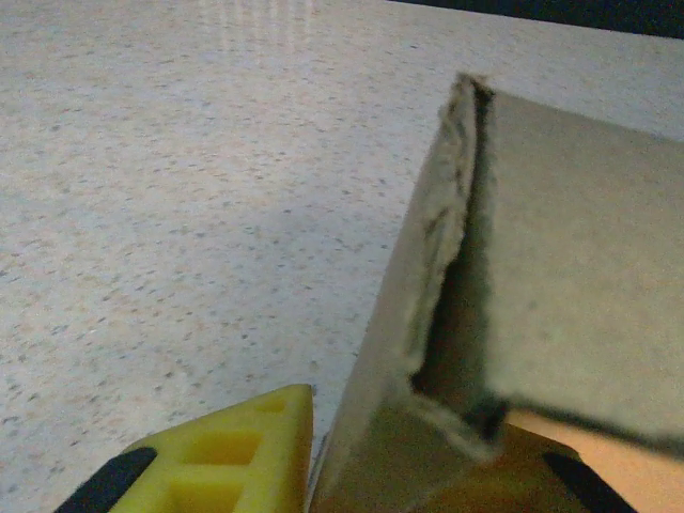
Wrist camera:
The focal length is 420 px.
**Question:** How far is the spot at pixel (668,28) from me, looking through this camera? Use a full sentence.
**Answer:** The spot at pixel (668,28) has a depth from the camera of 46.1cm.

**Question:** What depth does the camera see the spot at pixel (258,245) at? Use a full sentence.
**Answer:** The spot at pixel (258,245) sits 22.9cm from the camera.

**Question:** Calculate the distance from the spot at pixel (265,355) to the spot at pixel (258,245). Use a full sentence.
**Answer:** A string stretched from the spot at pixel (265,355) to the spot at pixel (258,245) would measure 6.4cm.

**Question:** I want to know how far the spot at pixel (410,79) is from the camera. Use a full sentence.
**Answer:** The estimated depth of the spot at pixel (410,79) from the camera is 34.5cm.

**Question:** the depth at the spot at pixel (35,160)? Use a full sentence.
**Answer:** Looking through the camera, the spot at pixel (35,160) is about 24.5cm away.

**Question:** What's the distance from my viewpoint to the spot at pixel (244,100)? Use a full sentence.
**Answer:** As far as I can tell, the spot at pixel (244,100) is 30.2cm from the camera.

